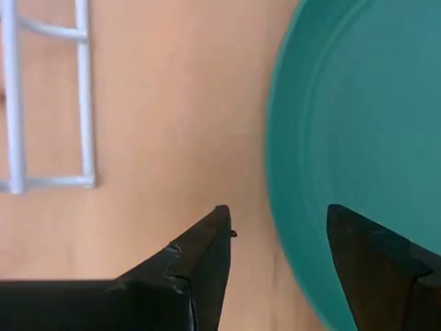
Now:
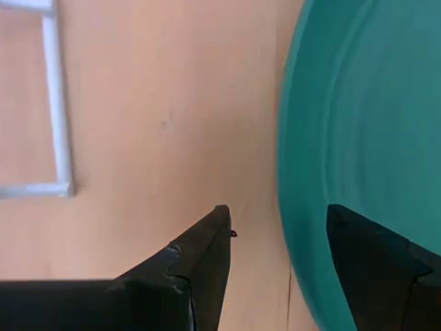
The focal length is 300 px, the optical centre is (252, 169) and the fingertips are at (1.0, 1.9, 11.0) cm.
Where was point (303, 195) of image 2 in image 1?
[286, 196]
